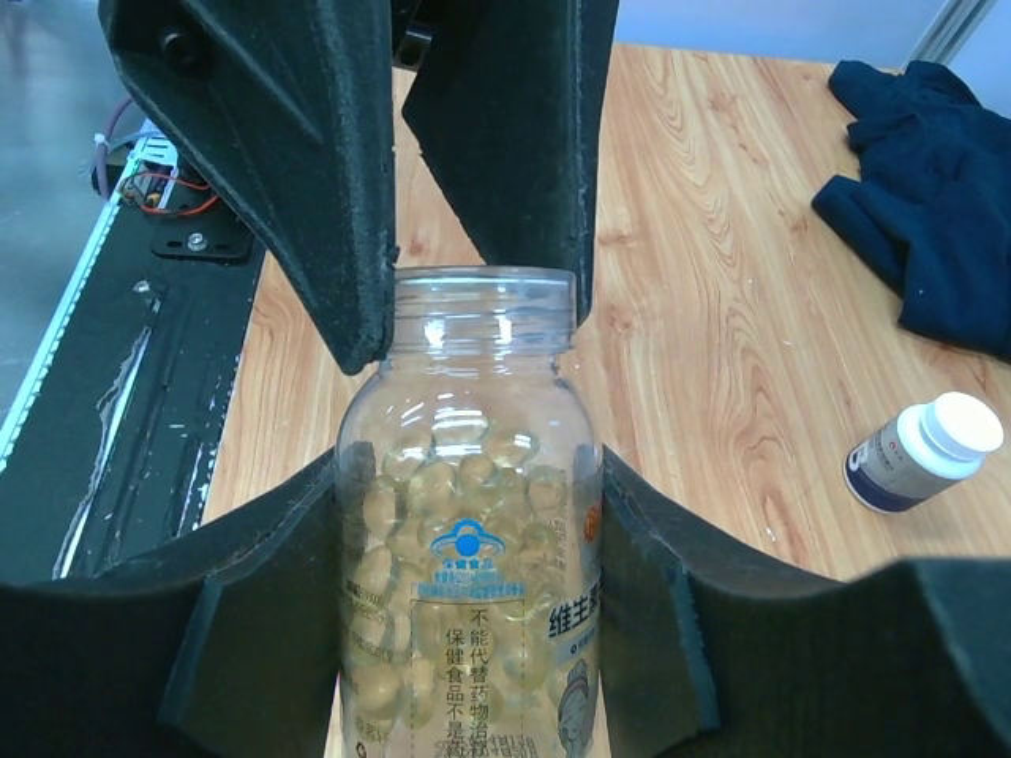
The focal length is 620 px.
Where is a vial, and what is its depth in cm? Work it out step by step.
Pixel: (939, 441)
Edge pixels: (851, 489), (992, 413)
Apparent size = √((992 - 851)² + (489 - 413)²) = 160 px
True size ≈ 9.3 cm
Distance = focal length × true size / apparent size = 620 × 9.3 / 160 = 36.0 cm
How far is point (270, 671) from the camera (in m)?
0.09
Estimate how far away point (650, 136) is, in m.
0.61
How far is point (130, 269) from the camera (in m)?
0.45
